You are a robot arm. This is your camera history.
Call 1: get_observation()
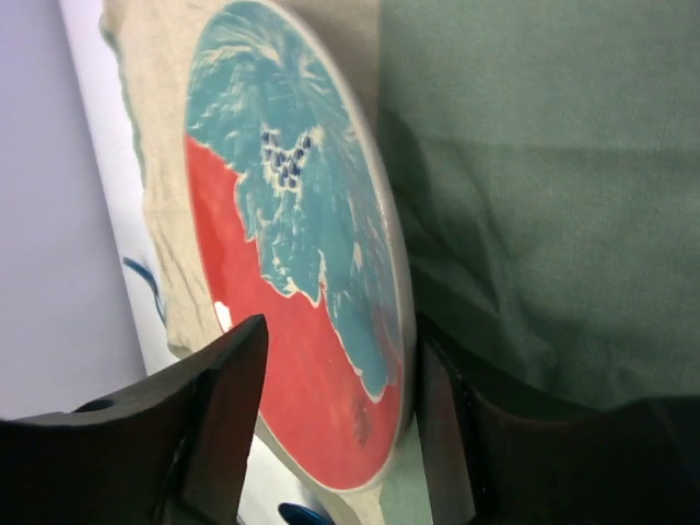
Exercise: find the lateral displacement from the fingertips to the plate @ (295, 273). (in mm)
left 21 millimeters
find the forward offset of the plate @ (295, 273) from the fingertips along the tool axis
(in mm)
roughly 45 millimeters
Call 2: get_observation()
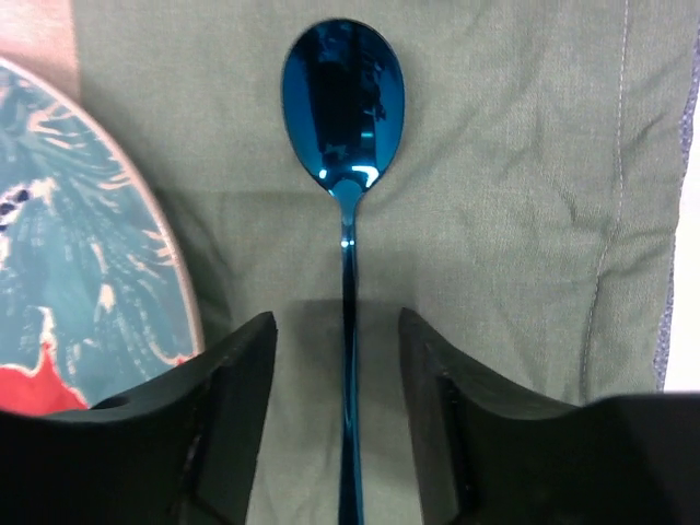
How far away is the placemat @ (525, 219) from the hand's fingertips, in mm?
roughly 72 millimeters
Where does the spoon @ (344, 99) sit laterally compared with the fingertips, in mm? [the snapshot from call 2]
right 3 millimeters
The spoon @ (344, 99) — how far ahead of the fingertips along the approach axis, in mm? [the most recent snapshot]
roughly 40 millimeters
